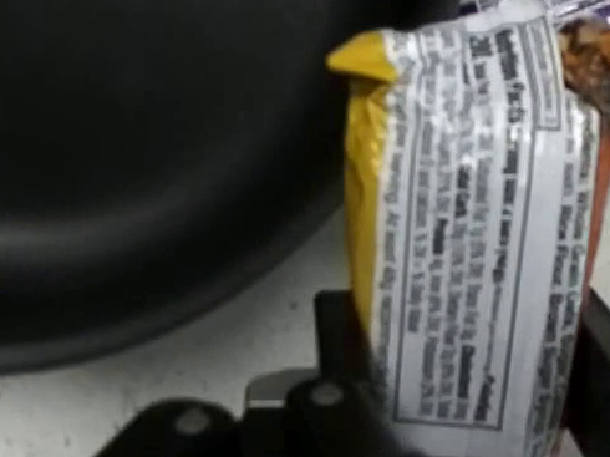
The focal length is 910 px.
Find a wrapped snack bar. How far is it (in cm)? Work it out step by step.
Position in the image: (474, 274)
Opposite edges: (351, 286), (592, 264)
Size in the image = sqrt((592 - 351)^2 + (286 - 264)^2) = 242 px
Physical size: about 3.8 cm
Distance = focal length * physical size / size in the image = 910 * 3.8 / 242 = 14.3 cm
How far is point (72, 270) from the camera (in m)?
0.284
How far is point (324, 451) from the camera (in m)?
0.108
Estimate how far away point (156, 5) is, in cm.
27.5
